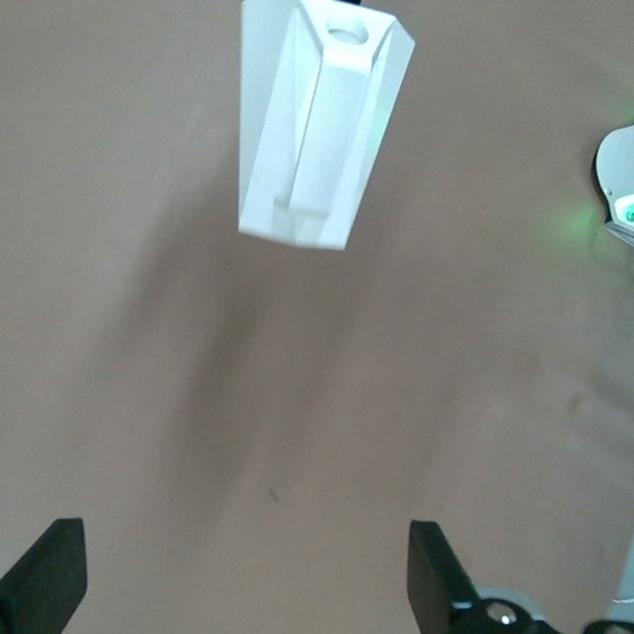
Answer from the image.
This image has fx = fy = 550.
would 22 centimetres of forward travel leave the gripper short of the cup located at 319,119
no
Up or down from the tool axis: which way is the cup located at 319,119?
It's up.
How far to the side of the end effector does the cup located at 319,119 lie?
From here, 1.3 inches to the right.
